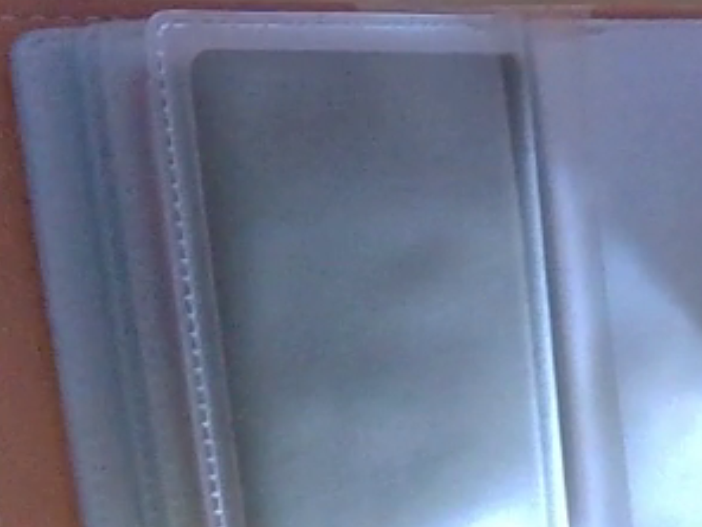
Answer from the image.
**How far off is the surface at x=544, y=127 from whoever took this picture? Reply in plain English.**
0.139 m or so.

**How far off is the surface at x=190, y=480 from whoever took this picture? Reply in plain English.**
0.116 m or so.

**How far off is the surface at x=162, y=162 from whoever took this picture? Reply in plain English.**
0.112 m or so.

**How far off is the surface at x=447, y=286 from whoever took this picture? Reply in plain English.**
0.129 m or so.

**How far off is the surface at x=487, y=43 from whoever took this picture? Reply in plain English.**
0.135 m or so.

**How far off is the surface at x=190, y=51 from whoever took this picture? Reply in plain English.**
0.112 m or so.

**What's the camera depth reading for the surface at x=148, y=240? Reply in plain English.**
Looks like 0.113 m.

**what is distance between the surface at x=148, y=240 and the surface at x=544, y=127
Reply in plain English.**
0.061 m

